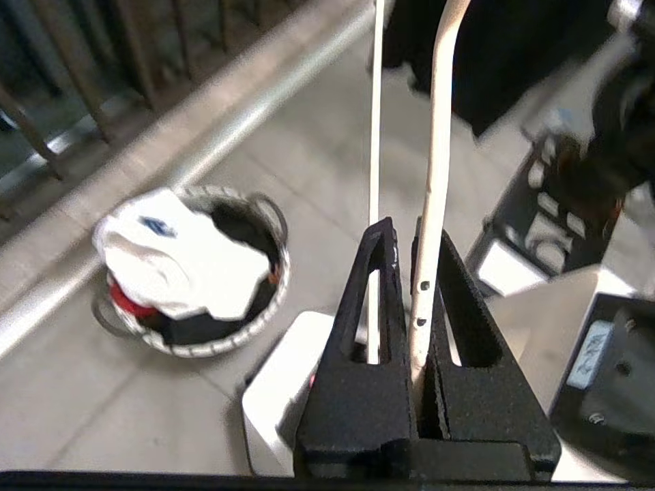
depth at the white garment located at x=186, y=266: 33.8 inches.
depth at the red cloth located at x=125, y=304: 35.9 inches.
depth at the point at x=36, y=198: 37.4 inches.
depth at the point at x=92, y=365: 45.7 inches.
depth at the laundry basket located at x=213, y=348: 36.3 inches.
